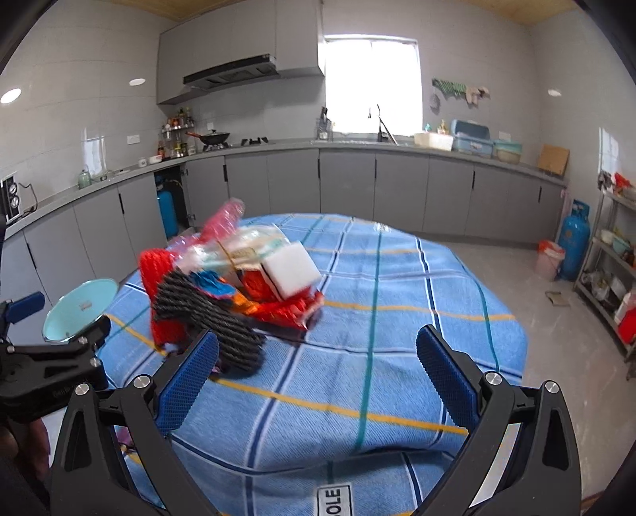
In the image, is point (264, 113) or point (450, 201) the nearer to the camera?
point (450, 201)

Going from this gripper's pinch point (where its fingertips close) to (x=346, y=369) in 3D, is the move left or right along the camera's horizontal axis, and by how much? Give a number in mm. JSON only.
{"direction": "right", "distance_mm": 30}

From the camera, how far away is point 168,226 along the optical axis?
1.94 meters

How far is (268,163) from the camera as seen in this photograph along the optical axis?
1841mm

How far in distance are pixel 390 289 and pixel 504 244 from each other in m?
2.24

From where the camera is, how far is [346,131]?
7.004 feet

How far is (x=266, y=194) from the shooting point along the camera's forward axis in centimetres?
197.3

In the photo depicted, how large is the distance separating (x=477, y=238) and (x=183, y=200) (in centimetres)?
279.6

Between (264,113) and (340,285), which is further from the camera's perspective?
(264,113)

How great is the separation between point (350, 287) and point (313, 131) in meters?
2.24

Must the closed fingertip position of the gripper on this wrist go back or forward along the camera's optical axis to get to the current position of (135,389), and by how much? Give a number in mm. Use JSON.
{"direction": "back", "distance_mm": 72}

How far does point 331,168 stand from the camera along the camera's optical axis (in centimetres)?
179.2

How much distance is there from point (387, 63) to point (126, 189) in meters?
2.52

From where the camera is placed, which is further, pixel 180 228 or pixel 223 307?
pixel 180 228

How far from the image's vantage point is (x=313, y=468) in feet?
0.52

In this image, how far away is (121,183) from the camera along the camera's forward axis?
1236mm

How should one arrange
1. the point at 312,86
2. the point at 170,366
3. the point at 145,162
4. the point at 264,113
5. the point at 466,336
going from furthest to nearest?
1. the point at 264,113
2. the point at 312,86
3. the point at 145,162
4. the point at 466,336
5. the point at 170,366

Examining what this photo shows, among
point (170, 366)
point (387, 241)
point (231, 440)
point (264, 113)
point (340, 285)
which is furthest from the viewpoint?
point (264, 113)

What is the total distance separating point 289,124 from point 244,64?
0.79 meters

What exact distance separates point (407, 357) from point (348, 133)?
2345 millimetres

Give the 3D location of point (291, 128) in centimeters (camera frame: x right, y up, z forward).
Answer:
(-22.8, 131.8, 218.3)

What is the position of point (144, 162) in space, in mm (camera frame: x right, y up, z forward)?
(-1487, 857, 1637)

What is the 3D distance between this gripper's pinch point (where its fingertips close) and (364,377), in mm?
113

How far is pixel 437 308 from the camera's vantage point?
28.7 centimetres

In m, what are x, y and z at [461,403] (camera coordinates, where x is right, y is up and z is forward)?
(0.051, -0.049, 0.063)

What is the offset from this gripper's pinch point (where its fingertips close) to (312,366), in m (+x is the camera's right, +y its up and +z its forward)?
(-0.003, -0.067, 0.096)

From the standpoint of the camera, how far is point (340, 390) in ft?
0.64
